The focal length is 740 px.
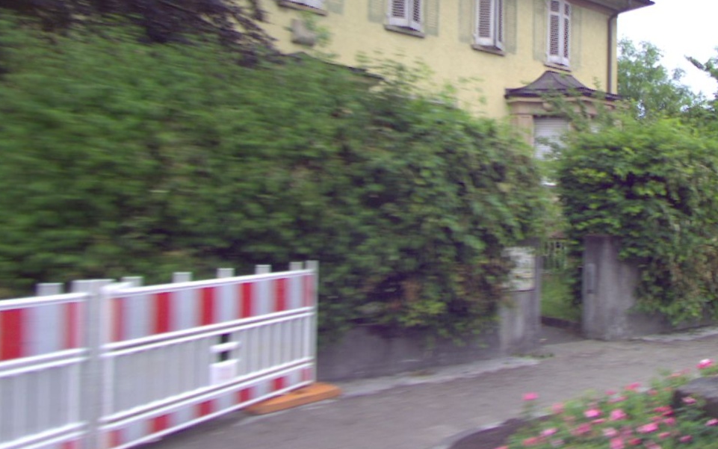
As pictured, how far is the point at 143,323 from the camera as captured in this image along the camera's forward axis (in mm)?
4648

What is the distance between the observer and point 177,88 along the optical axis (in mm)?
5655

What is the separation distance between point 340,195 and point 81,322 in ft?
7.95

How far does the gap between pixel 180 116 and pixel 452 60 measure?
38.6 ft

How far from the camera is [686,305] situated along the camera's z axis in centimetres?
942

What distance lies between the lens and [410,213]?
6.56 m

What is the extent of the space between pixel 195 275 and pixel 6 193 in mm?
1280

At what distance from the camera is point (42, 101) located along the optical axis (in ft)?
16.9

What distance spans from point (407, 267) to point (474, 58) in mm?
11200

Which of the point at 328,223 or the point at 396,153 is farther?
the point at 396,153

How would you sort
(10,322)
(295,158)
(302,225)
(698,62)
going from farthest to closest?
(698,62)
(302,225)
(295,158)
(10,322)

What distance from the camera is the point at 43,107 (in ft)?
16.3

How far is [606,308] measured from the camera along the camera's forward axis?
9012 millimetres

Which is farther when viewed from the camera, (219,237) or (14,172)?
(219,237)

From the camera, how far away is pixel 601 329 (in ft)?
29.8

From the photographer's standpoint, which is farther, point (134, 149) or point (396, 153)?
point (396, 153)

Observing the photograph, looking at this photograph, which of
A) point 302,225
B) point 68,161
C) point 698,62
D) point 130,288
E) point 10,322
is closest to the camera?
point 10,322

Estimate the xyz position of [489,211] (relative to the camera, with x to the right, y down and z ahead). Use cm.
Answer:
(122, -12, 679)

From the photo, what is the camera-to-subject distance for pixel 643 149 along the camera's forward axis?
879cm

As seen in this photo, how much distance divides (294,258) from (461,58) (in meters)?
11.4

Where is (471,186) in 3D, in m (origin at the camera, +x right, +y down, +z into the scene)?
(1.06, -0.34, 6.87)

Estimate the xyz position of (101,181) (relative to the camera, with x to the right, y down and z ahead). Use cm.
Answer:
(-168, -28, 521)

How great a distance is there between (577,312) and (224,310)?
6.40m
